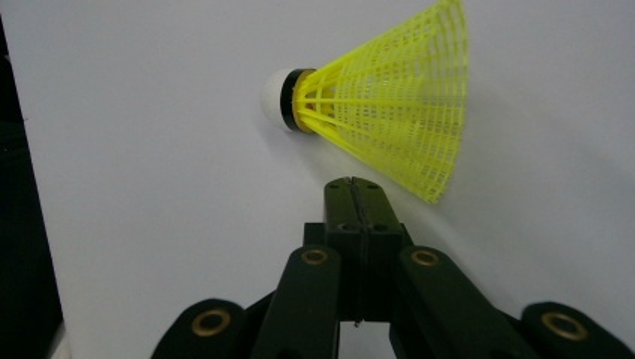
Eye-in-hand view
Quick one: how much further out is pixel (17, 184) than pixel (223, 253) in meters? 0.081
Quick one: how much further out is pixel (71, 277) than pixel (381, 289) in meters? 0.069
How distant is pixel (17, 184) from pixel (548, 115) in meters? 0.308
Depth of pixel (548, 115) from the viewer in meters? 0.131
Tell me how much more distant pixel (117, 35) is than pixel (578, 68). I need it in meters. 0.065
